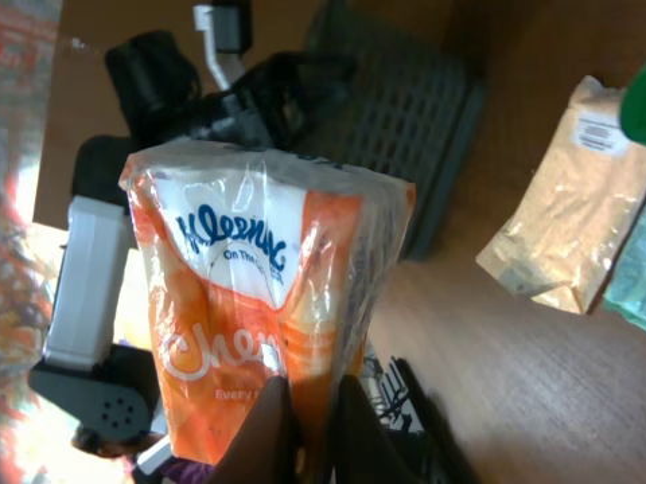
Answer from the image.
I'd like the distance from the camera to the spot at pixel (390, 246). 101 mm, roughly.
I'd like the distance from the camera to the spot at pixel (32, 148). 2381 mm, roughly.
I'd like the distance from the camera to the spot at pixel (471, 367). 554 mm, roughly.
